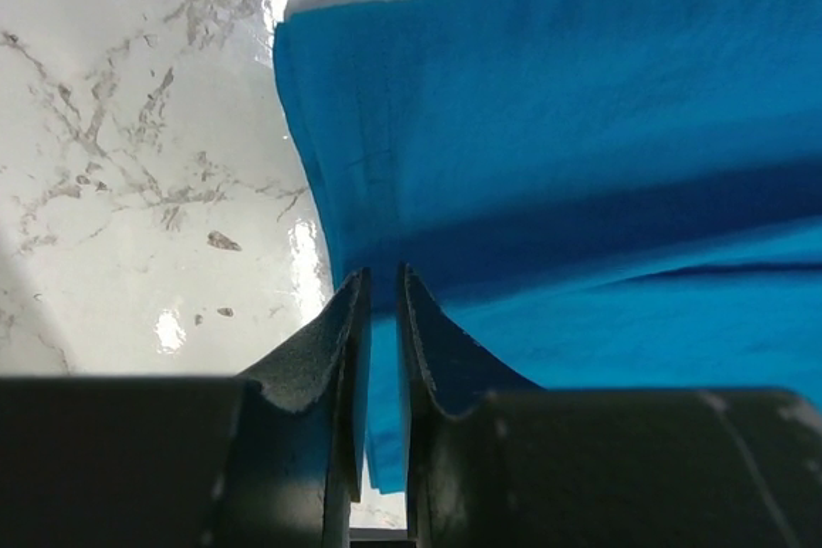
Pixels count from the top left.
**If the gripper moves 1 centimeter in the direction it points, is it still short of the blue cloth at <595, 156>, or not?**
Yes

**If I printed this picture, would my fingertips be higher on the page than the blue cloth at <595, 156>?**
No

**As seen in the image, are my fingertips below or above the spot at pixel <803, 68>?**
Below

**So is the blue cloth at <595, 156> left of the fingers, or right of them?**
right

